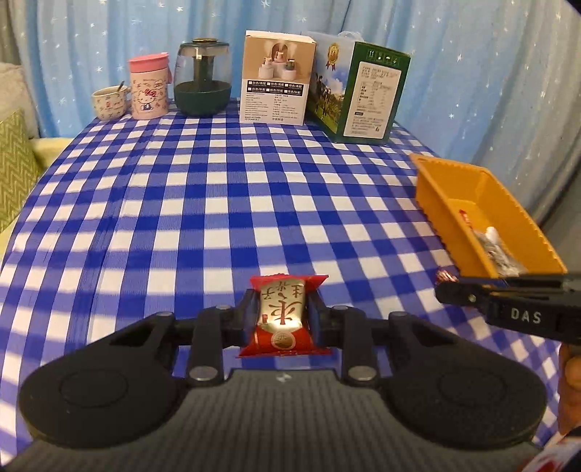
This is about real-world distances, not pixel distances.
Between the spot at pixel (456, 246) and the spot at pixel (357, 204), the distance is 14.8 centimetres.
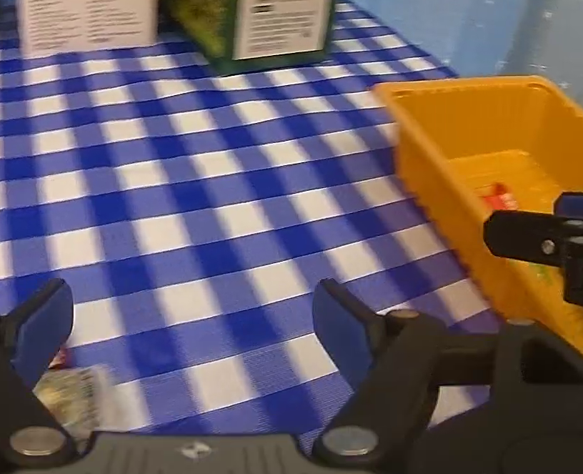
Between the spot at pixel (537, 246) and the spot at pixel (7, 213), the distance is 29.7 centimetres.
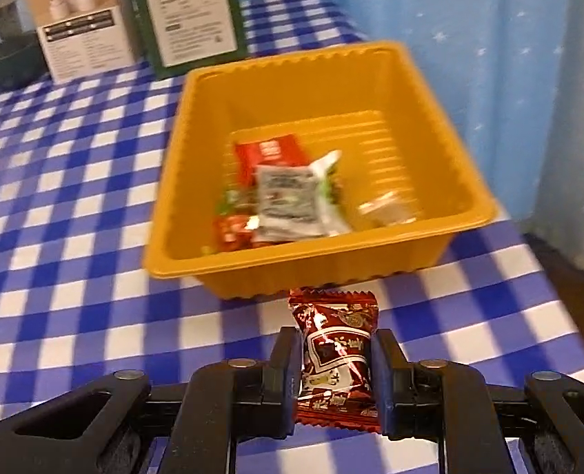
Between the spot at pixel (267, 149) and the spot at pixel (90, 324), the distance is 19.9 centimetres.
